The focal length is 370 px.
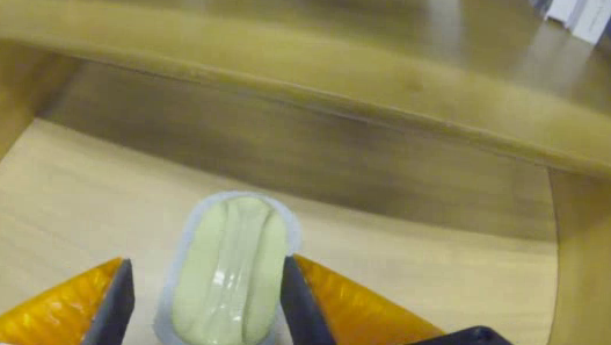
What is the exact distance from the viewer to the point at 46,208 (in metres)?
0.220

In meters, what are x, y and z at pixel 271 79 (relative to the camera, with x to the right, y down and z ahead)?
(-0.014, -0.048, 0.163)

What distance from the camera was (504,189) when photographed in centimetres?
30.2

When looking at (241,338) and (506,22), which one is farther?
(506,22)

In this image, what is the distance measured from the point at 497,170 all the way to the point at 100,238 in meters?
0.330

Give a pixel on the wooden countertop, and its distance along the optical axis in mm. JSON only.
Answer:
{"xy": [317, 23], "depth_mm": 198}

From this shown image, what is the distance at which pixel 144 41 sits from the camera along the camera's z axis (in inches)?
6.67

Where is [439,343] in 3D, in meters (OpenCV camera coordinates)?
(0.038, 0.052, 0.083)

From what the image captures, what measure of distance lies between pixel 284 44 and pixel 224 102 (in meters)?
0.140

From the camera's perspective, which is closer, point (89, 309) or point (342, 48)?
point (89, 309)

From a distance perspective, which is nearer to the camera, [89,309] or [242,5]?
[89,309]

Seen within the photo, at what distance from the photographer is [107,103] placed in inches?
11.20

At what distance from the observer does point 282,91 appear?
0.537ft

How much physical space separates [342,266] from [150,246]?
12.7 centimetres

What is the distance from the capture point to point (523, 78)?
0.654 feet

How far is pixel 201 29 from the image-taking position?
18.1cm

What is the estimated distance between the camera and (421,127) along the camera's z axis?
0.547ft

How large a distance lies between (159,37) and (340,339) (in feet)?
0.584
